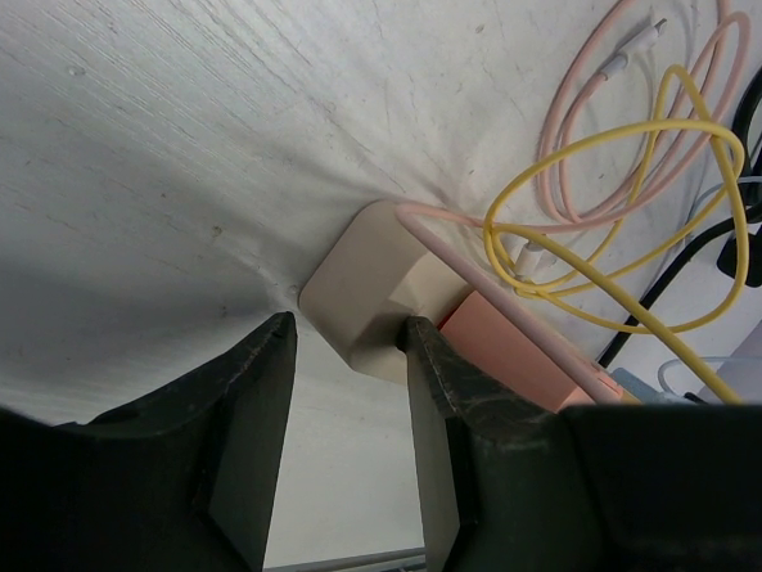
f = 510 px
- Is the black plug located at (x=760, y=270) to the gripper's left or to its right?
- Right.
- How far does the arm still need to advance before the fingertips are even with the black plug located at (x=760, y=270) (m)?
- 0.167 meters.
